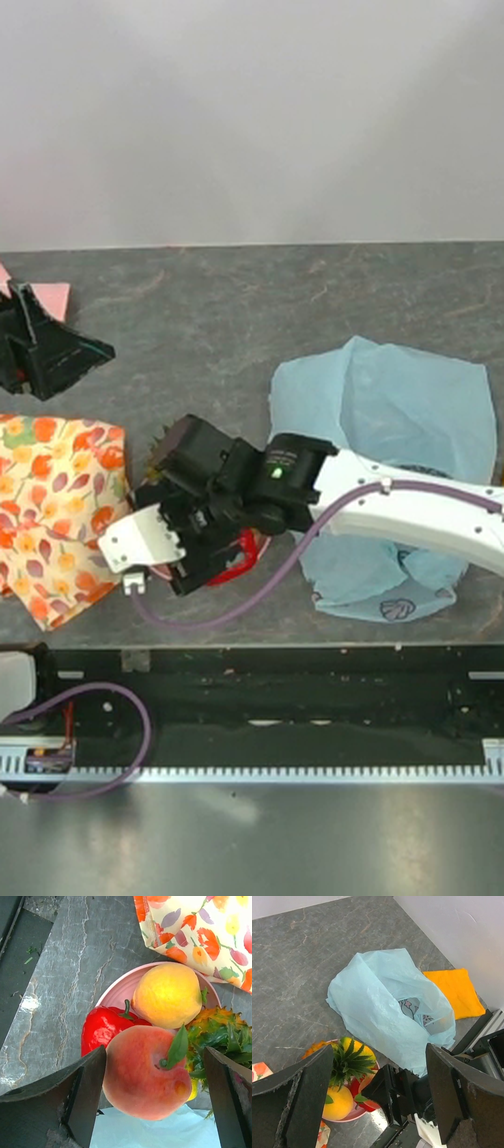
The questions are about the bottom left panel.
[request] Measure the width of the pink-orange plastic peach at (145,1074) from the image. Answer in cm.
[reply] About 5.8 cm.
[request] So how far away from us is the pink-orange plastic peach at (145,1074) in this picture, in cm?
[reply] About 13.3 cm.
[request] Judging from the image, how far is the pink-orange plastic peach at (145,1074) from the pink plate at (115,992), in cm?
[reply] About 14.2 cm.
[request] Let me know the depth of the pink plate at (115,992). Answer in cm.
[reply] About 24.9 cm.
